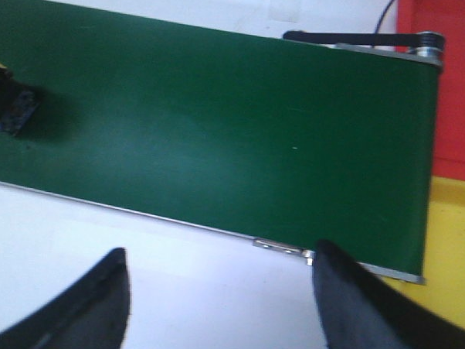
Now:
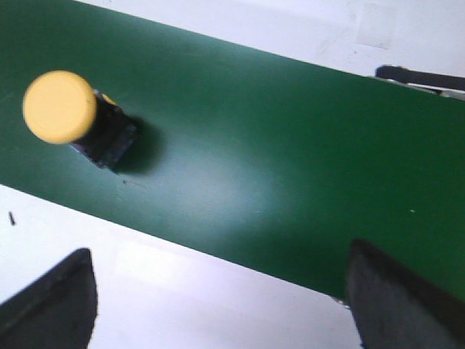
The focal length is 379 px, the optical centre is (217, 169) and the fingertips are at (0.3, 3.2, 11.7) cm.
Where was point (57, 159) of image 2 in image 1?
out of view
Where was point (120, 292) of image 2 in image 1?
[58, 268]
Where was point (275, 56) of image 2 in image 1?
[167, 23]
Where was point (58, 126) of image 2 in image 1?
out of view
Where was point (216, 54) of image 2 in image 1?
[110, 25]
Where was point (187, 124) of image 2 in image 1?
[88, 90]
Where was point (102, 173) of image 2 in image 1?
[5, 141]
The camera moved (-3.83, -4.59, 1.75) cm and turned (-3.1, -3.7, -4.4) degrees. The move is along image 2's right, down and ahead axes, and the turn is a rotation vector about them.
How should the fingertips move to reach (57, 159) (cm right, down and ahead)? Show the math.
In image 1: out of view, so can't triangulate
Depth by eye ≈ 27.3 cm
Right of the camera = (x - centre x) * depth / focal length = (57 - 217) * 27.3 / 379 = -11.5 cm
Down from the camera = (y - centre y) * depth / focal length = (159 - 169) * 27.3 / 379 = -0.7 cm
From the fingertips = (right, down, depth) - fingertips = (-11.5, -0.7, 27.3) - (0.3, 3.2, 11.7) = (-11.8, -3.9, 15.6) cm
Between the fingers? no
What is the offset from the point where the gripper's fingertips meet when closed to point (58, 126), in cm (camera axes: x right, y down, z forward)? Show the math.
In image 1: out of view, so can't triangulate
Depth by eye ≈ 19.1 cm
Right of the camera = (x - centre x) * depth / focal length = (58 - 217) * 19.1 / 379 = -8.0 cm
Down from the camera = (y - centre y) * depth / focal length = (126 - 169) * 19.1 / 379 = -2.2 cm
From the fingertips = (right, down, depth) - fingertips = (-8.0, -2.2, 19.1) - (0.3, 3.2, 11.7) = (-8.3, -5.4, 7.4) cm
Between the fingers? no
